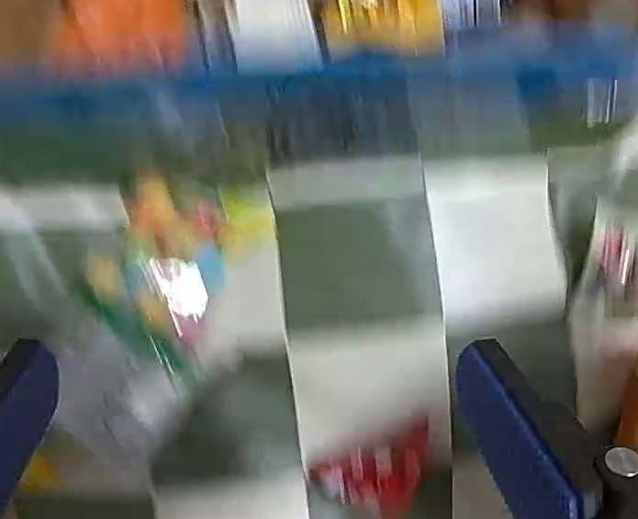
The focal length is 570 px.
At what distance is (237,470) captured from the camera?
10.81 inches

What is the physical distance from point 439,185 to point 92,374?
0.203 meters

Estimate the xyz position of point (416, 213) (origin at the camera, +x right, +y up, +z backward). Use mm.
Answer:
(50, 23, -287)

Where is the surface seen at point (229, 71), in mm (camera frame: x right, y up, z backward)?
(-26, 57, -161)

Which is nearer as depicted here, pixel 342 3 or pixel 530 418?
pixel 530 418

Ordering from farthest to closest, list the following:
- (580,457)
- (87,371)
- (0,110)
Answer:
1. (87,371)
2. (0,110)
3. (580,457)

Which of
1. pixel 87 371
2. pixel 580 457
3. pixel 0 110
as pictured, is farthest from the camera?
pixel 87 371

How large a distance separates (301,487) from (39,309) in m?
0.164

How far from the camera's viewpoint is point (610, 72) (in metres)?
0.194

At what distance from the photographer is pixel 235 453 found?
275mm

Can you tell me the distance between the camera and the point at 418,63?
0.172 m

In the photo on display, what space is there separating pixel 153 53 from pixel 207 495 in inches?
8.99

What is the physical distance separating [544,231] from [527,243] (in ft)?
0.044

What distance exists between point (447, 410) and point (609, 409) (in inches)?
4.00

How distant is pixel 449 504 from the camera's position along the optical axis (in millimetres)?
283

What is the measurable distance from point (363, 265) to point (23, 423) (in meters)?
0.208

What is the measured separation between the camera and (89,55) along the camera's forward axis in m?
0.258

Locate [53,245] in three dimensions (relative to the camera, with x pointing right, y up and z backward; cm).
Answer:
(-13.5, 0.5, -26.6)

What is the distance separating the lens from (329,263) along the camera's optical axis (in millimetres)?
282

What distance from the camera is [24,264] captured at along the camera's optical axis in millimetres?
261

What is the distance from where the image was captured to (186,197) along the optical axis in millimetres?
274

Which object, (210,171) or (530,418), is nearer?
(530,418)

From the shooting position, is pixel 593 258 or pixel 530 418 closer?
pixel 530 418
